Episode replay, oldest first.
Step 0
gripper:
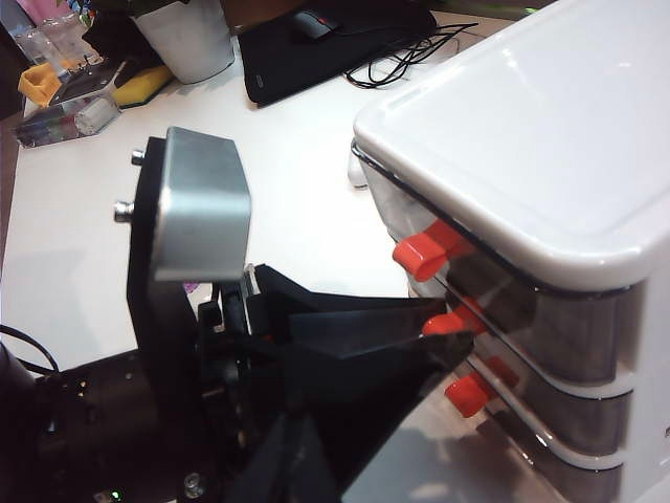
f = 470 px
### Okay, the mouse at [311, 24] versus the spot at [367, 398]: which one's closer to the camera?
spot at [367, 398]

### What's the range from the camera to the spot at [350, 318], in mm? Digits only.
201

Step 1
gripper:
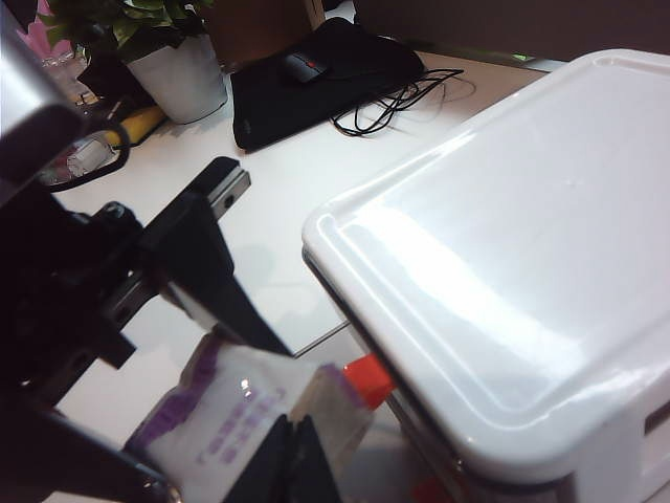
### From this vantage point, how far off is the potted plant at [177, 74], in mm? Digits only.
793

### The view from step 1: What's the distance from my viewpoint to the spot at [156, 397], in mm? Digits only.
372

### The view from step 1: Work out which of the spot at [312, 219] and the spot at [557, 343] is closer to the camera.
spot at [557, 343]

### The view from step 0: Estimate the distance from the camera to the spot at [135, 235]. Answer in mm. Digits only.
121

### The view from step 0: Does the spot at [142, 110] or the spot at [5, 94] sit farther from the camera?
spot at [5, 94]

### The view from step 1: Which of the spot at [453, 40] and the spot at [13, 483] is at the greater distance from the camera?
spot at [453, 40]

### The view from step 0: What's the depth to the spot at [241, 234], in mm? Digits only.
126

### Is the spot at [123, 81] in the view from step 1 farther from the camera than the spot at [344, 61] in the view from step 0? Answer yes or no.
yes

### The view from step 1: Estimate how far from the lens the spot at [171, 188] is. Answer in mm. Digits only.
673

